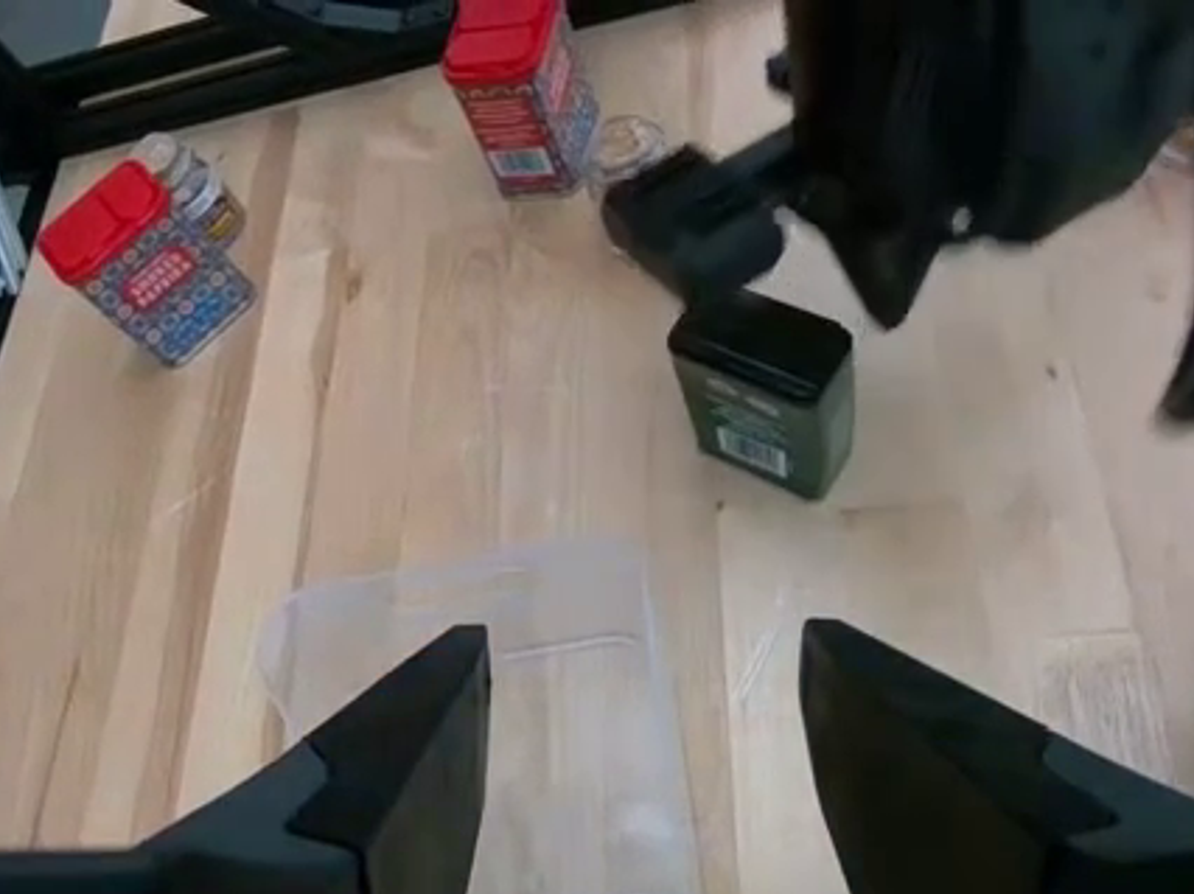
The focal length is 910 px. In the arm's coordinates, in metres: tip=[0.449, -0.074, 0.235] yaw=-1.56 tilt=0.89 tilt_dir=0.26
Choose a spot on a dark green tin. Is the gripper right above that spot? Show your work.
Dark green tin: at (763, 393)
Spot straight below the gripper: (788, 877)
Gap right in the picture ≈ 0.015 m (measured in the arm's xy plane; from this camera angle, the point appears left of the landing spot)
Gap up in the picture ≈ 0.141 m
Picture right, in the arm's axes = (cos(yaw), sin(yaw)) = (cos(-1.56), sin(-1.56)) = (0.011, -1.000)
Picture up, in the arm's axes = (-sin(yaw), cos(yaw)) = (1.000, 0.011)
Move = gap right × picture right + gap up × picture up = 0.015 × (0.011, -1.000) + 0.141 × (1.000, 0.011) = (0.141, -0.013) m
Goal = tip + move = (0.449, -0.074) + (0.141, -0.013) = (0.590, -0.087) m
Length of the move = √(0.141² + (-0.013)²) = 0.142 m
Lined up (within 0.02 m)? 0.142 ≥ 0.02, so no
